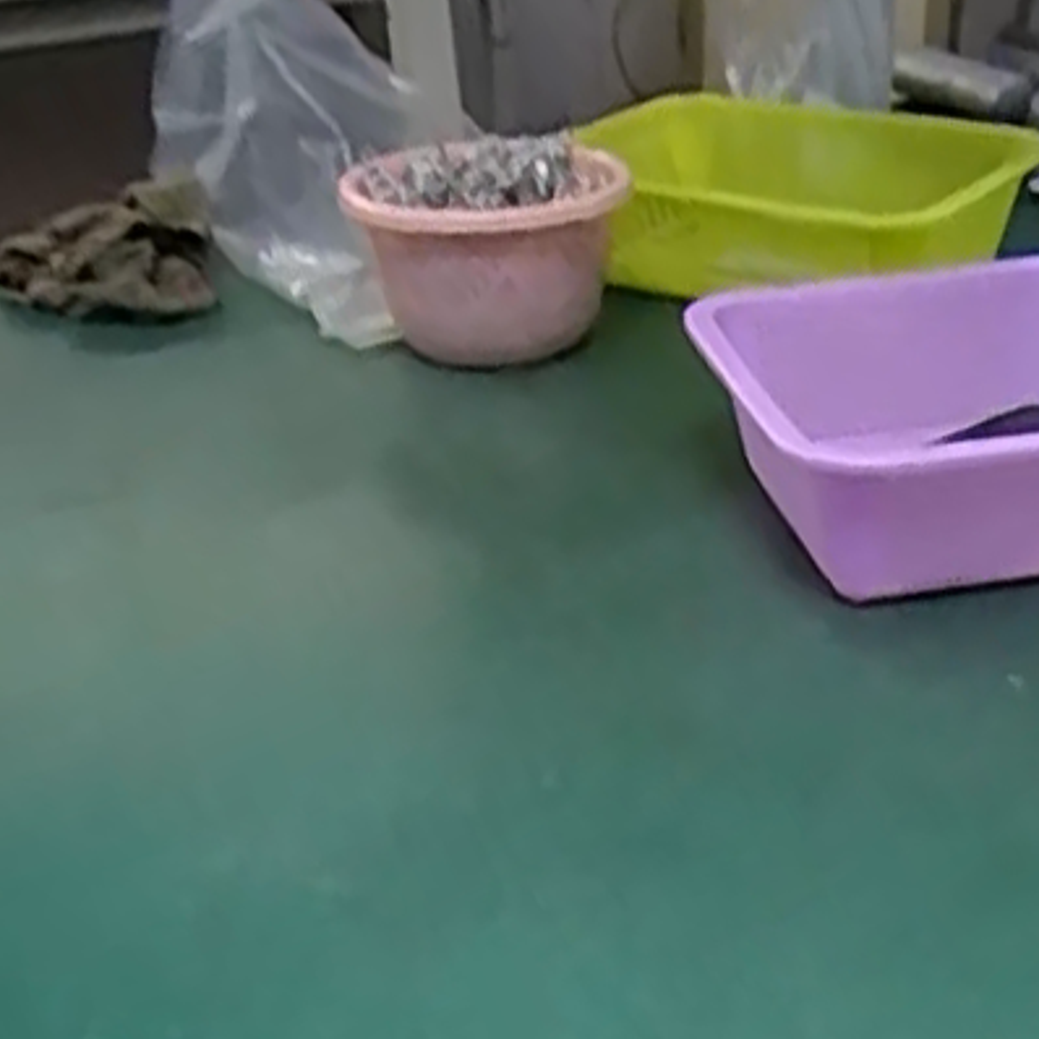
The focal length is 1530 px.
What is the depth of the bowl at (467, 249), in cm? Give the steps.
Endpoints: (337, 186), (631, 186)
Physical size ≈ 15.9 cm
Size in pixels = 631 − 337 = 294 px
Depth = focal length × physical size / size in pixels = 1530 × 15.9 / 294 = 82.7 cm
